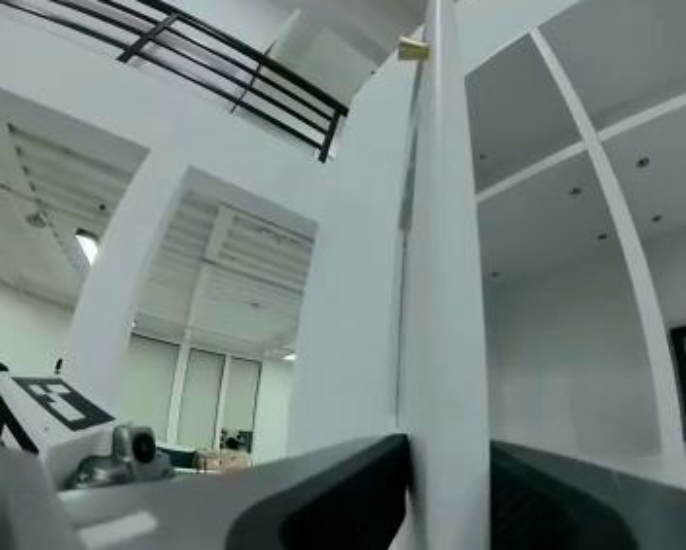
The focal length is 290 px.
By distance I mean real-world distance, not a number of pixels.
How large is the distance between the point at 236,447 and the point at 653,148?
24.330 feet

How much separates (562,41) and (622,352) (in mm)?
517

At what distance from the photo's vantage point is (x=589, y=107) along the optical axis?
402 millimetres

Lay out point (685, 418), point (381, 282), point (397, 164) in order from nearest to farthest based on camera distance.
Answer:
point (685, 418), point (381, 282), point (397, 164)

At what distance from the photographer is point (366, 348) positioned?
35.35 inches

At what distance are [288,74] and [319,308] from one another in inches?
77.03

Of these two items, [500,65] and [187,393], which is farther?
[187,393]

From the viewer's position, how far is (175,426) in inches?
220.50

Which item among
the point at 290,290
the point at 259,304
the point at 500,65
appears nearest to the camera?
the point at 500,65

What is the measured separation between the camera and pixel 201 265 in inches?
110.65

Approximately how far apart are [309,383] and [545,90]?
1.235 meters

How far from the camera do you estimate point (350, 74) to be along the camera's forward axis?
413.7cm

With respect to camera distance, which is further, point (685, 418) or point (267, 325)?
point (267, 325)

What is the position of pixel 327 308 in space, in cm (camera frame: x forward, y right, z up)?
(127.1, -6.8, -13.9)

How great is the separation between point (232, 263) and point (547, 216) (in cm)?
273.1

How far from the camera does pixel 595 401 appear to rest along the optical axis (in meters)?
0.284

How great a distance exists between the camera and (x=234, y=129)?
1.623 m

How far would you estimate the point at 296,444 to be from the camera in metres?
1.171

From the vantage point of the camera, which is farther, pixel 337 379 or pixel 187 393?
pixel 187 393

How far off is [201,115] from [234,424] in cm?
625.9

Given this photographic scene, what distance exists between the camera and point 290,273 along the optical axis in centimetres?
283.4

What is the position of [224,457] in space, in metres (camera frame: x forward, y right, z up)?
(5.315, -2.519, -3.463)

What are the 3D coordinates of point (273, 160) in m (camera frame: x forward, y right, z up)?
(1.700, -0.417, 0.649)
